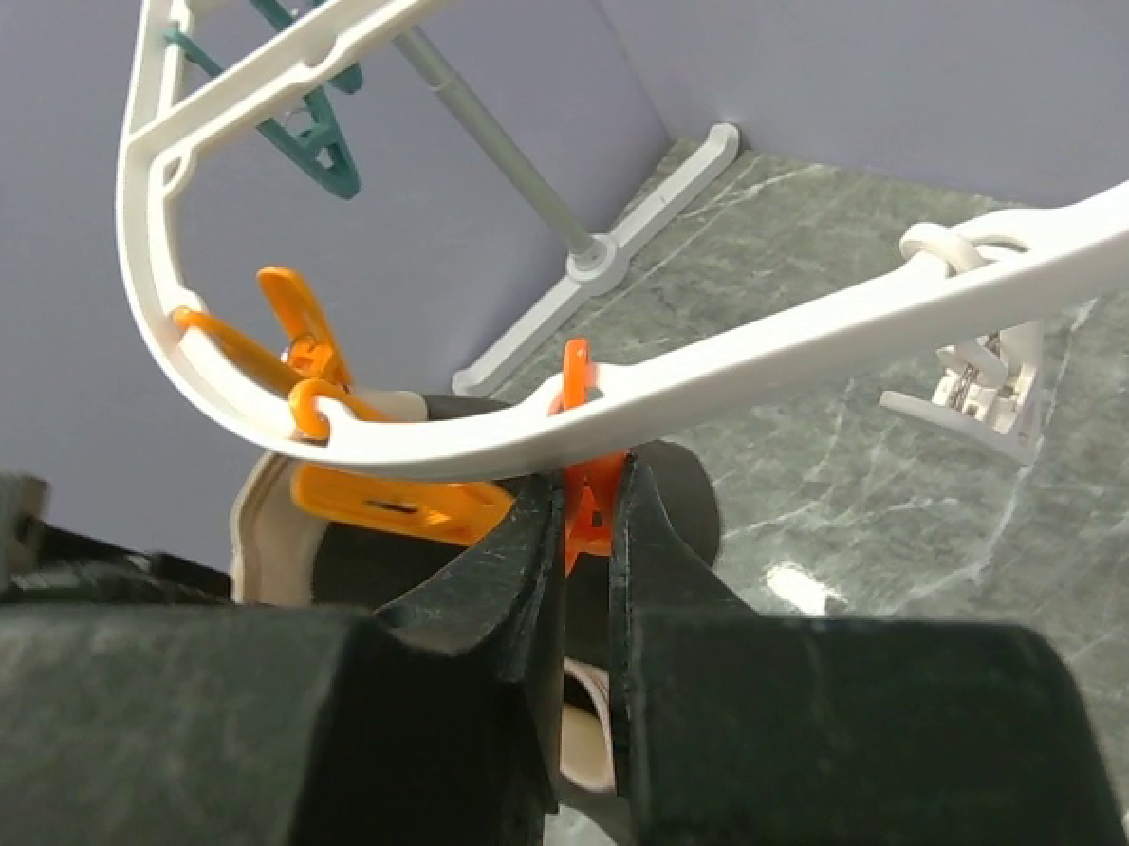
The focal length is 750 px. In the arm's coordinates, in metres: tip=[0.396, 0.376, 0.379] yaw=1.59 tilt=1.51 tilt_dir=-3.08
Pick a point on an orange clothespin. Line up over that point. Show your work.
Orange clothespin: pixel (589, 477)
Going straight down, the gripper lands at: (594, 479)
Gap right in the image ~ 0.006 m
Gap up in the image ~ -0.005 m
Image right, in the arm's axes = (cos(yaw), sin(yaw)) = (cos(1.59), sin(1.59)) = (-0.019, 1.000)
Image up, in the arm's axes = (-sin(yaw), cos(yaw)) = (-1.000, -0.019)
Move = gap right * image right + gap up * image up = 0.006 * (-0.019, 1.000) + (-0.005) * (-1.000, -0.019) = (0.005, 0.006) m
New position = tip + move = (0.396, 0.376) + (0.005, 0.006) = (0.401, 0.382) m
Length of the move = sqrt(0.005**2 + 0.006**2) = 0.008 m
Lined up before the move (within 0.02 m)? 0.008 < 0.02, so yes
